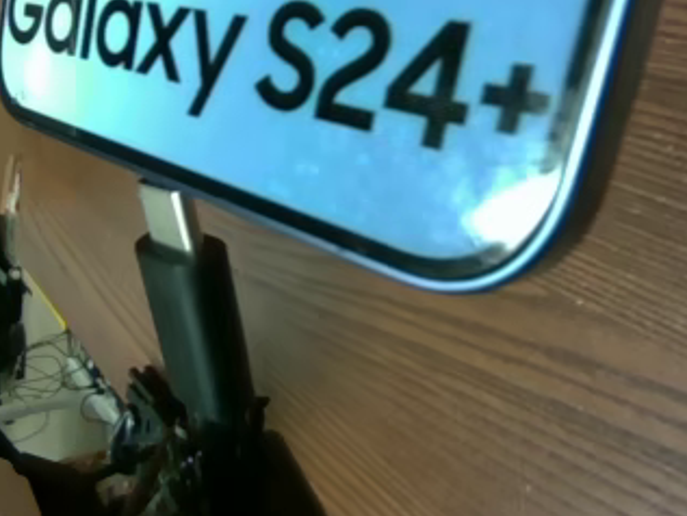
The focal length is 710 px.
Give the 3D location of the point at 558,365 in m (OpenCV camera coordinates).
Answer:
(0.083, 0.042, 0.298)

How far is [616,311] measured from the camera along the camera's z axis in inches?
10.95

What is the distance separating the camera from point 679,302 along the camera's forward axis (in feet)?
0.860

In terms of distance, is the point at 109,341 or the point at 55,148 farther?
the point at 55,148

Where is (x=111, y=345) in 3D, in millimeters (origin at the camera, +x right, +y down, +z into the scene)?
(-213, 81, 629)

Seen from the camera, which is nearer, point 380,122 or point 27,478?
point 380,122

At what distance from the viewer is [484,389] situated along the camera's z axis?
324 millimetres

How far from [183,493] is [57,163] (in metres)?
0.721

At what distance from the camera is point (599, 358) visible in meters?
0.285

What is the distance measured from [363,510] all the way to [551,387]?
14.0 cm

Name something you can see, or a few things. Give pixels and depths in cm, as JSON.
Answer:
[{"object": "charger plug", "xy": [187, 306], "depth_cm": 8.8}]

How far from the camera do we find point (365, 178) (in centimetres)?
5.5

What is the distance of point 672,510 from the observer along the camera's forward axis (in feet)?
0.882

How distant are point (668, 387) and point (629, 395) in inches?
0.59

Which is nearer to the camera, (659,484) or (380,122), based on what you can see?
(380,122)

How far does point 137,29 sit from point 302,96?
2.3 centimetres

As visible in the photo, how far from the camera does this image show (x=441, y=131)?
2.02 inches

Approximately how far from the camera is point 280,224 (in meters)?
0.060
